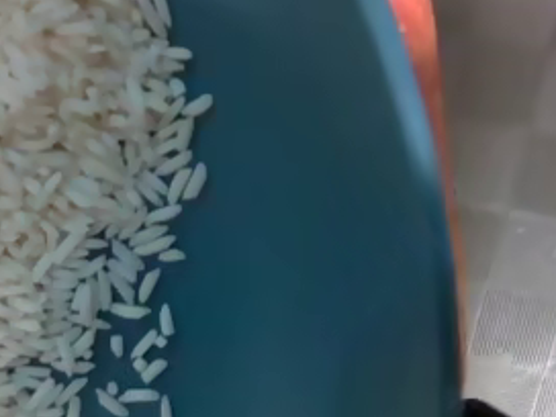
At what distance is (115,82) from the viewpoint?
9.5 cm

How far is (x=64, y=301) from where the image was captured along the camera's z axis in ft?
0.337

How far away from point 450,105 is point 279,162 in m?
0.031

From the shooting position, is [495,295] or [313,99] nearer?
[313,99]

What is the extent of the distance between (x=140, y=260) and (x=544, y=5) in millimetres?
72

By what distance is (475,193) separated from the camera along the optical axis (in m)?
0.109

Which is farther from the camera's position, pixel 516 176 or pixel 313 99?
pixel 516 176

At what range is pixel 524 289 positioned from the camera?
4.41 inches

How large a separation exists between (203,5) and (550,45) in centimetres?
5.3

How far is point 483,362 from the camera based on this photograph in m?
0.114

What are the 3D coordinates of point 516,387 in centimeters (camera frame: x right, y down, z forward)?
(3.8, 2.9, 11.5)

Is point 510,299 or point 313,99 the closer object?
point 313,99

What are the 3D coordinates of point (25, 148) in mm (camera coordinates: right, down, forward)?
(-39, -9, 97)

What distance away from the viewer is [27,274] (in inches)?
3.98

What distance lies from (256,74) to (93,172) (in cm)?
2.9

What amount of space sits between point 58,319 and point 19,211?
19mm

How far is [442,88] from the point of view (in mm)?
106

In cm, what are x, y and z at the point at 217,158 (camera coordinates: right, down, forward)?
(-0.9, -0.7, 9.6)

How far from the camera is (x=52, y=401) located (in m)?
0.107

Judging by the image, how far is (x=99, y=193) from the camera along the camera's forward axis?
99 millimetres
